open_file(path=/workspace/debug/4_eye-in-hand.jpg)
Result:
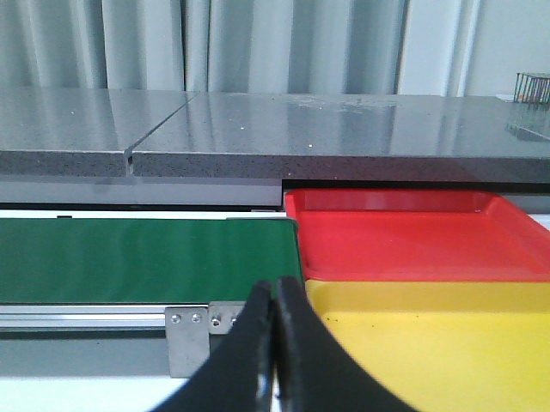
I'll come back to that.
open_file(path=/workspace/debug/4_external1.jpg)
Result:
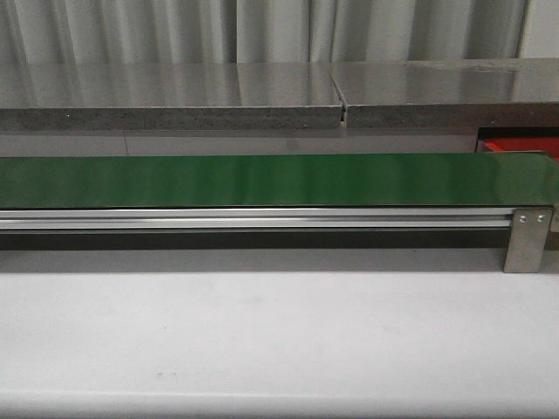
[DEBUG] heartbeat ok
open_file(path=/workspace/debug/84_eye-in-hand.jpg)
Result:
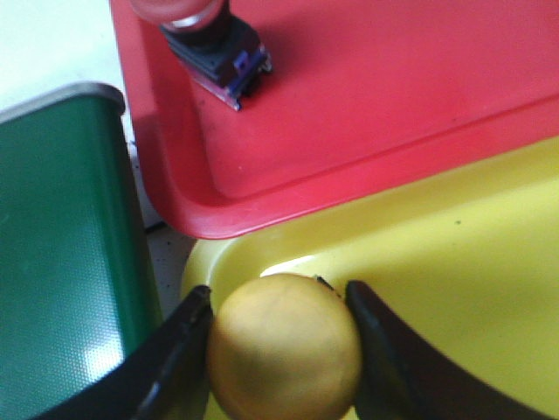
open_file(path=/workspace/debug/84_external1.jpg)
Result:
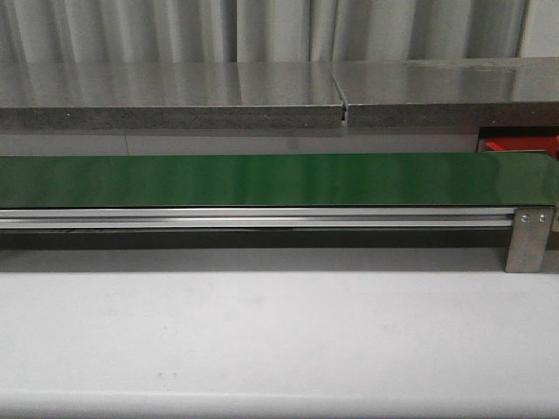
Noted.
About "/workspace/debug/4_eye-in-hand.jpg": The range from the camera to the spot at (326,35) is 118 centimeters.
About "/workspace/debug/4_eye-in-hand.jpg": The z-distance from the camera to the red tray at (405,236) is 57 centimeters.
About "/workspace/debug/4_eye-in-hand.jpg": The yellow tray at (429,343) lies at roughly 38 centimeters from the camera.
